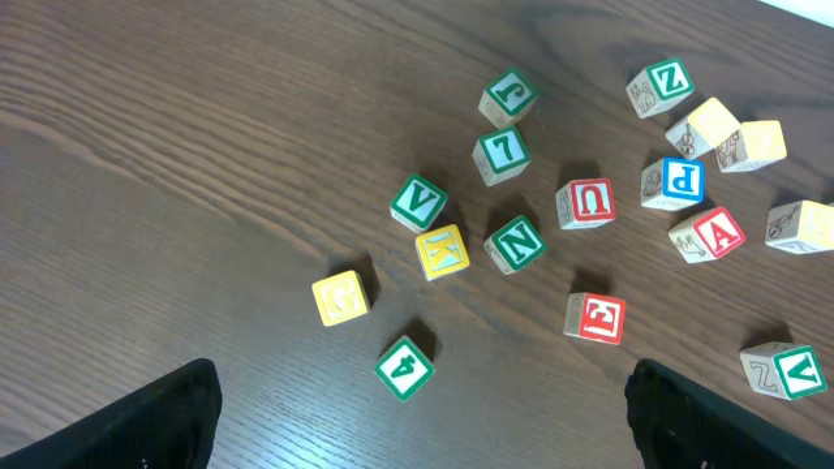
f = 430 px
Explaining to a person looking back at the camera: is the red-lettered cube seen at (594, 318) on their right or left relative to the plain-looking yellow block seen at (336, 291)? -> left
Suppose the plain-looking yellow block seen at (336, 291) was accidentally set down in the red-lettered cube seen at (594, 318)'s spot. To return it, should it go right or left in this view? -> left
